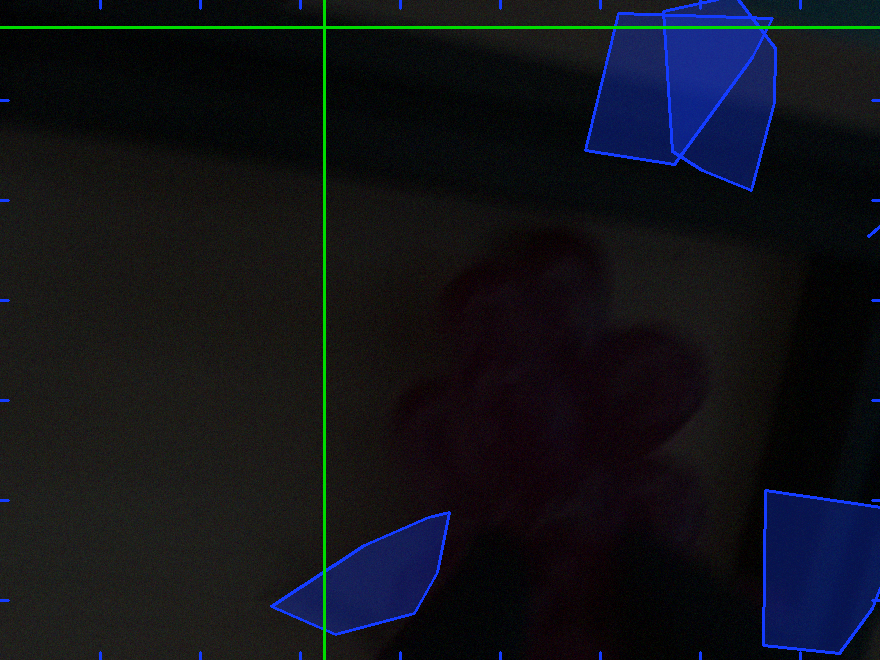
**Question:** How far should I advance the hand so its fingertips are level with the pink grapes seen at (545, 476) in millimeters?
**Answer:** 8 millimeters.

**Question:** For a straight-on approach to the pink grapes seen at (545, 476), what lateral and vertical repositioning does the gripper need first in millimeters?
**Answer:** Right 1 millimeter, up 13 millimeters.

